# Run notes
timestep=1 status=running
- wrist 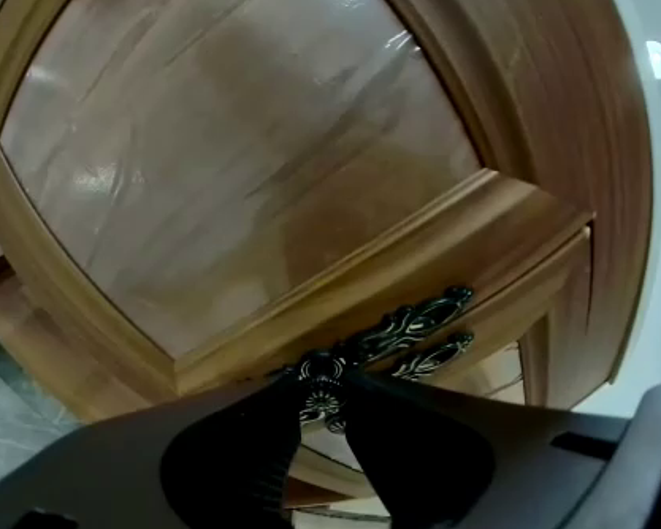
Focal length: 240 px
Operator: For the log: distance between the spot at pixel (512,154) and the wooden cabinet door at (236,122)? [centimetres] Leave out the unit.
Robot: 10.2
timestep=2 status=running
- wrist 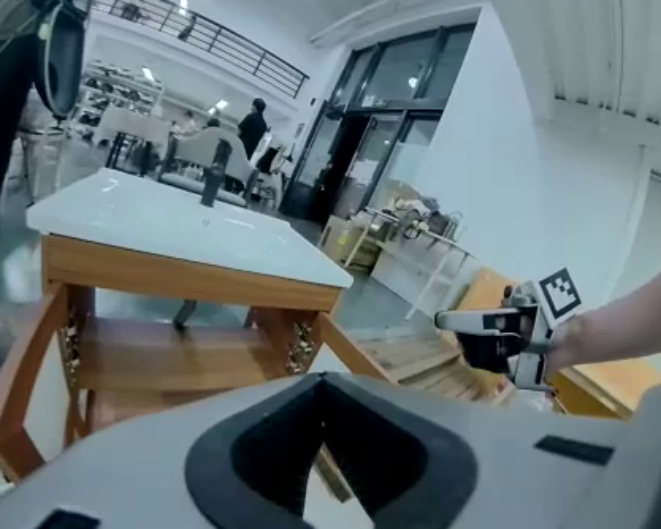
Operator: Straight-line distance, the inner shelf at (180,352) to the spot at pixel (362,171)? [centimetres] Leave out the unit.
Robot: 408.9
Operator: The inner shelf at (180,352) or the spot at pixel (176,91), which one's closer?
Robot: inner shelf at (180,352)
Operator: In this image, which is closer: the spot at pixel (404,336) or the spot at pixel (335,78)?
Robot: spot at pixel (404,336)
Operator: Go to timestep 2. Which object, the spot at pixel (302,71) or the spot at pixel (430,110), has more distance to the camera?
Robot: spot at pixel (302,71)
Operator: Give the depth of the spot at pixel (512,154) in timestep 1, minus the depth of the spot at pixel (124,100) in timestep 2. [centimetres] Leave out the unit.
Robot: -314.8
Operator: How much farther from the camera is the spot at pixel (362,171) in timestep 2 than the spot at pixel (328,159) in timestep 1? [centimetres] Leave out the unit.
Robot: 397.2
